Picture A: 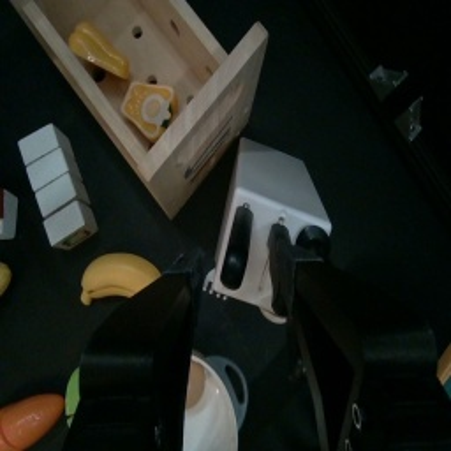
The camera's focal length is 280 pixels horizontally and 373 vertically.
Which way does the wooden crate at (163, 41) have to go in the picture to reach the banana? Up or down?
Down.
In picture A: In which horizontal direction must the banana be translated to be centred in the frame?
Right.
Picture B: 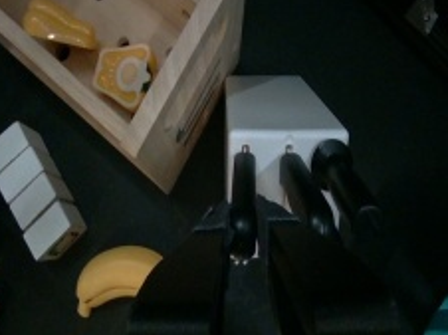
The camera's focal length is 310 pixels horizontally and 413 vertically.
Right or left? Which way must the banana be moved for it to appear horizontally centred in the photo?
Right.
